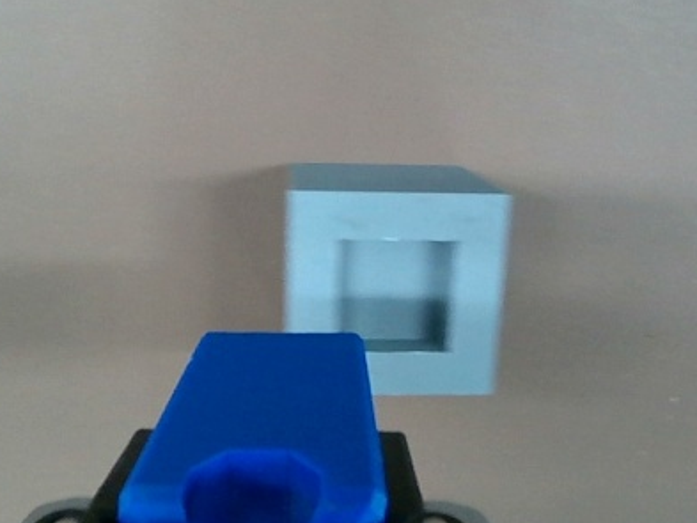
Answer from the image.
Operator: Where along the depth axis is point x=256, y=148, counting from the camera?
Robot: approximately 13.6 in
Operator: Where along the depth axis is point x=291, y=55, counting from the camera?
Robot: approximately 13.2 in
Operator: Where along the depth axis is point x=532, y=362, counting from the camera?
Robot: approximately 15.6 in
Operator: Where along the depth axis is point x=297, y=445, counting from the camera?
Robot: approximately 5.1 in
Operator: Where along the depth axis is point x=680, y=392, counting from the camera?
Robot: approximately 16.2 in
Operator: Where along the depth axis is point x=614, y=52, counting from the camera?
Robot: approximately 13.9 in
